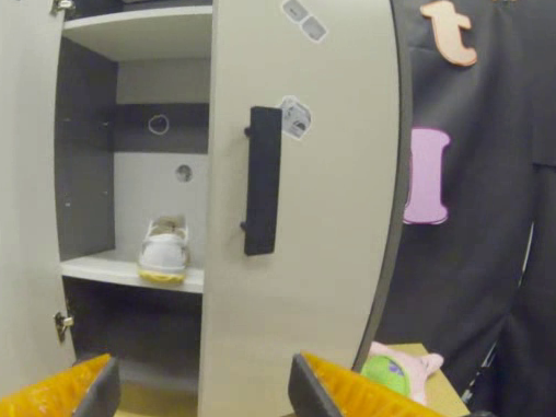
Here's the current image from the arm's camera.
pixel (187, 328) depth: 678 millimetres
pixel (324, 236) distance from lens: 404 millimetres
pixel (347, 320) camera range: 453 millimetres
camera depth of pixel (165, 233): 512 millimetres
camera range to pixel (278, 348): 406 millimetres
range pixel (187, 328) to pixel (278, 348): 344 millimetres
less depth (pixel (29, 115) vs pixel (428, 340)): Pixel (29, 115)
